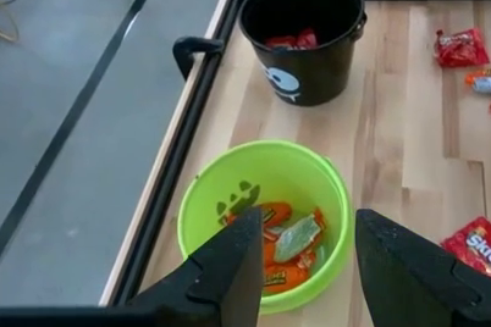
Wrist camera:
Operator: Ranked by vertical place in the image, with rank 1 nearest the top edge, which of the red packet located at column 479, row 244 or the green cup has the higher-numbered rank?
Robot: the red packet
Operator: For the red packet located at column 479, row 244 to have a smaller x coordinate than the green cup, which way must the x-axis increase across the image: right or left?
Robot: left
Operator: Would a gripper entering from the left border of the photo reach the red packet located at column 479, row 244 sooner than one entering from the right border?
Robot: no
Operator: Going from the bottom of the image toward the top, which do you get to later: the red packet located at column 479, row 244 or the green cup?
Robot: the green cup
